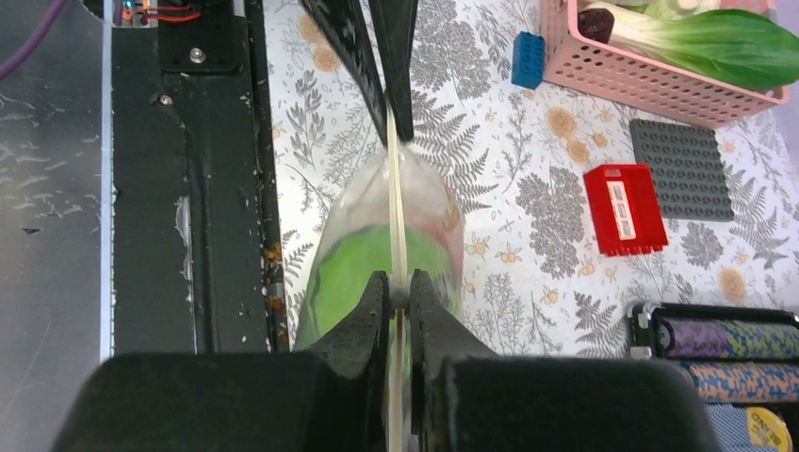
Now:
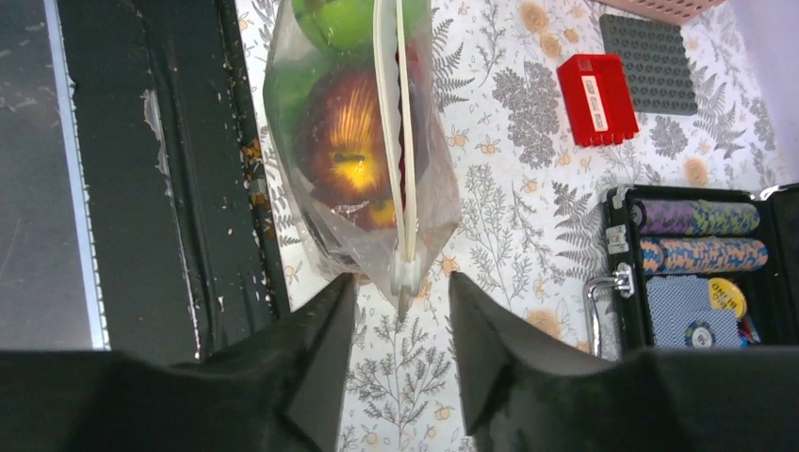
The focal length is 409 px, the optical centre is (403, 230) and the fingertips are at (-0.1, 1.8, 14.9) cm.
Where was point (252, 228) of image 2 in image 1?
[265, 336]
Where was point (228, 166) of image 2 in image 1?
[248, 272]
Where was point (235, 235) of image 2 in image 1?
[248, 343]
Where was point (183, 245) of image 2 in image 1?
[197, 351]
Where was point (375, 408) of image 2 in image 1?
out of view
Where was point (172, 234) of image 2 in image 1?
[189, 342]
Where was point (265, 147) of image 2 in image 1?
[286, 253]
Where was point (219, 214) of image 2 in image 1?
[235, 320]
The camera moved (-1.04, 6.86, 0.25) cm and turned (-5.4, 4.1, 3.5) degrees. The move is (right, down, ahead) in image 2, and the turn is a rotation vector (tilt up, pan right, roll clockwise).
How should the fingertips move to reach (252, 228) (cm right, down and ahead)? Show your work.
In image 1: (265, 336)
Lens distortion: small
Without the rotation = (265, 336) rotated by (5.4, -4.1, -3.5) degrees = (241, 307)
Shift in y = 307 - 228 = 79 px
Pixels from centre = 307 - 230 = 77 px
Depth = (focal length × move down - pixels from centre × move ahead) / shift = (409 × 6.86 - 77 × 0.25) / 79 = (2805.74 - 19.25) / 79 = 2786.49 / 79 = 35.3 cm
Right of the camera = (x - centre x) × depth / focal length = (252 - 403) × 35.3 / 409 = -13.0 cm
Down from the camera = (y - centre y) × depth / focal length = (228 - 230) × 35.3 / 409 = -0.2 cm
Offset = (right, down, depth) - fingertips = (-13.0, -0.2, 35.3) - (-0.1, 1.8, 14.9) = (-12.9, -2.0, 20.4) cm
Between the fingers? no
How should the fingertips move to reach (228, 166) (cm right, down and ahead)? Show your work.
In image 1: (248, 272)
Lens distortion: small
Without the rotation = (248, 272) rotated by (5.4, -4.1, -3.5) degrees = (216, 244)
Shift in y = 244 - 166 = 78 px
Pixels from centre = 244 - 230 = 14 px
Depth = (focal length × move down - pixels from centre × move ahead) / shift = (409 × 6.86 - 14 × 0.25) / 78 = (2805.74 - 3.5) / 78 = 2802.24 / 78 = 35.9 cm
Right of the camera = (x - centre x) × depth / focal length = (228 - 403) × 35.9 / 409 = -15.4 cm
Down from the camera = (y - centre y) × depth / focal length = (166 - 230) × 35.9 / 409 = -5.6 cm
Offset = (right, down, depth) - fingertips = (-15.4, -5.6, 35.9) - (-0.1, 1.8, 14.9) = (-15.3, -7.4, 21.0) cm
Between the fingers? no
